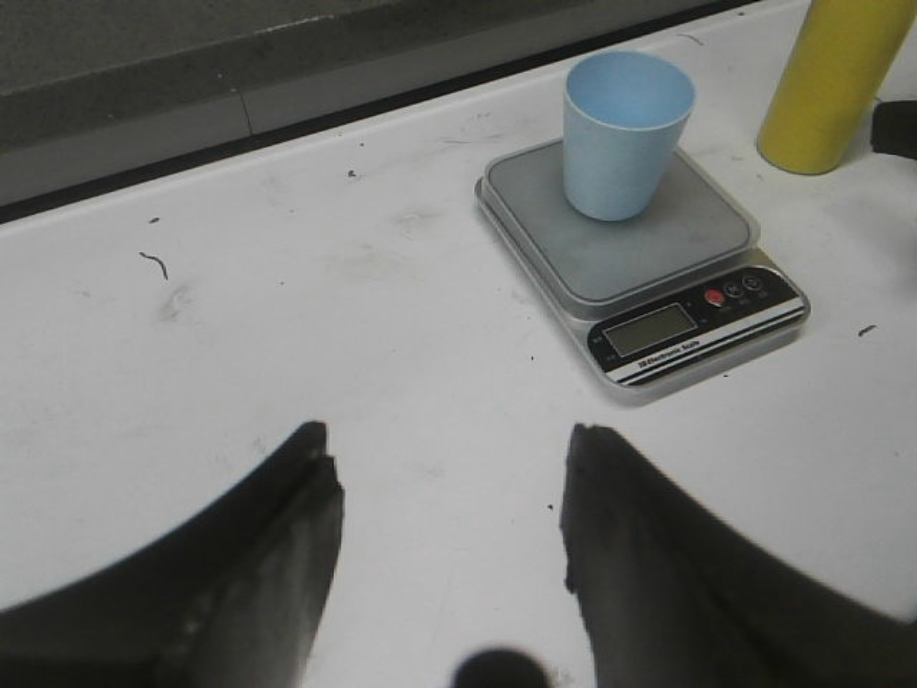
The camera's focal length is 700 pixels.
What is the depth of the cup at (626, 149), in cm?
41.7
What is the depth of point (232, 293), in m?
0.468
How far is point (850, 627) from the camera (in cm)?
6.7
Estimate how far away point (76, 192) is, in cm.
52.7
